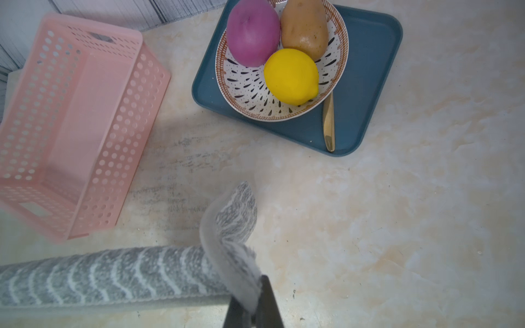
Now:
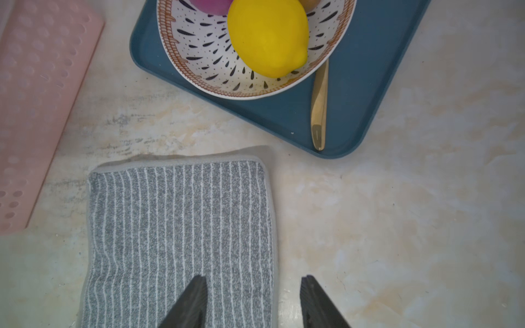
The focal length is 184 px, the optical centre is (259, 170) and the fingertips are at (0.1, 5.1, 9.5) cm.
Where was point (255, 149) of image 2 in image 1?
[284, 154]
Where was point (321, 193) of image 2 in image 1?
[335, 182]
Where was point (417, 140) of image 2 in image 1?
[401, 139]
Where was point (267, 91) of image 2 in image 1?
[293, 114]
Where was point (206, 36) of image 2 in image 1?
[245, 80]
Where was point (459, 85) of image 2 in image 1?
[427, 99]
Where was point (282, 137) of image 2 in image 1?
[303, 144]
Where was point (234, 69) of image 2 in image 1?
[266, 101]
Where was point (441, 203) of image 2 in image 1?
[424, 182]
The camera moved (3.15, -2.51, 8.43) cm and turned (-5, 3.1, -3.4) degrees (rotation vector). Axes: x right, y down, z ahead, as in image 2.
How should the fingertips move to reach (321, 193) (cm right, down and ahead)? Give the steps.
In image 1: (335, 182)
Lens distortion: small
Corrected for the turn = (335, 182) rotated by (5, -3.1, 3.4) degrees = (323, 170)
Disparity in y = 170 - 193 = -23 px
Pixels from centre = 170 - 170 = 0 px
Depth = (focal length * move down - pixels from centre * move ahead) / disparity = (184 * (-2.51) - 0 * 8.43) / (-23) = (-461.84 - 0) / (-23) = -461.84 / (-23) = 20.1 cm
Right of the camera ≈ 6.7 cm
Down from the camera ≈ 2.3 cm
From the fingertips = (right, down, depth) - fingertips = (6.7, 2.3, 20.1) - (0.1, 5.1, 9.5) = (6.6, -2.8, 10.6) cm
Between the fingers? no
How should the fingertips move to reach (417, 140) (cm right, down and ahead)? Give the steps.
In image 1: (401, 139)
Lens distortion: small
Corrected for the turn = (401, 139) rotated by (5, -3.1, 3.4) degrees = (390, 132)
Disparity in x = 390 - 417 = -27 px
Pixels from centre = 390 - 259 = 131 px
Depth = (focal length * move right - pixels from centre * move ahead) / disparity = (184 * 3.15 - 131 * 8.43) / (-27) = (579.6 - 1104.33) / (-27) = -524.73 / (-27) = 19.4 cm
Right of the camera ≈ 16.6 cm
Down from the camera ≈ -3.0 cm
From the fingertips = (right, down, depth) - fingertips = (16.6, -3.0, 19.4) - (0.1, 5.1, 9.5) = (16.5, -8.1, 9.9) cm
Between the fingers? no
